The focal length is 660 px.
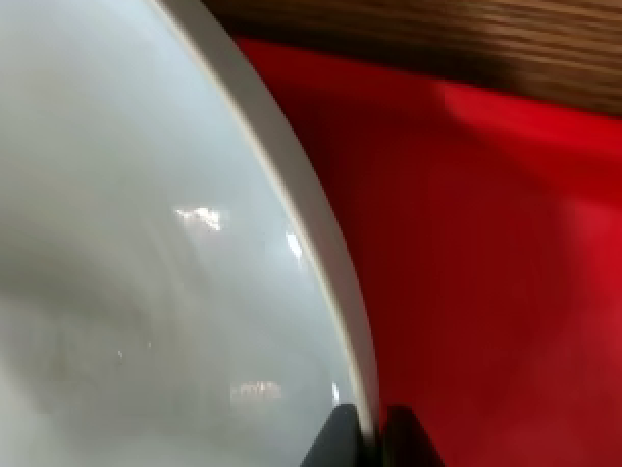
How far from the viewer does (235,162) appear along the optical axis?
4.10 inches

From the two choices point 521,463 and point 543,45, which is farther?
point 521,463

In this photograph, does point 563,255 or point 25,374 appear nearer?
point 563,255

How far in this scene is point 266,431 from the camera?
124 mm

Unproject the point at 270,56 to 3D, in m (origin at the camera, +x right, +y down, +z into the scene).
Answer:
(-0.007, -0.030, 0.110)

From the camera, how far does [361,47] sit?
4.49 inches

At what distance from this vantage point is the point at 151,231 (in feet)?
0.403

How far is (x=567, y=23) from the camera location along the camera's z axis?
0.327 feet

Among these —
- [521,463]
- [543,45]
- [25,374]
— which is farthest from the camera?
[25,374]

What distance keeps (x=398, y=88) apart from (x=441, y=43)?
0.049 ft

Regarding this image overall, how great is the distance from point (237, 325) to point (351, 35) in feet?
0.180

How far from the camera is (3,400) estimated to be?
6.20 inches

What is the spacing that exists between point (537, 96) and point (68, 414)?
0.385 feet

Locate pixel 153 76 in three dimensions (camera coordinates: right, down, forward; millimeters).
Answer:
(-24, -25, 105)

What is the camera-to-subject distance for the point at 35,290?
0.144 m

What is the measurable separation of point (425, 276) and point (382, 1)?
49mm

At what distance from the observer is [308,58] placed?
0.354ft

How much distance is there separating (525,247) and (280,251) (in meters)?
0.042

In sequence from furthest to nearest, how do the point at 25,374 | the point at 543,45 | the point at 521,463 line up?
the point at 25,374 → the point at 521,463 → the point at 543,45

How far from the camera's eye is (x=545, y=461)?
0.122 m

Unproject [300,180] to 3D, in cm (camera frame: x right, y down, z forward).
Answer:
(-0.1, -0.8, 9.3)

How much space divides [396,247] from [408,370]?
25 millimetres

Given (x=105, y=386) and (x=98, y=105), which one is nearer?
(x=98, y=105)
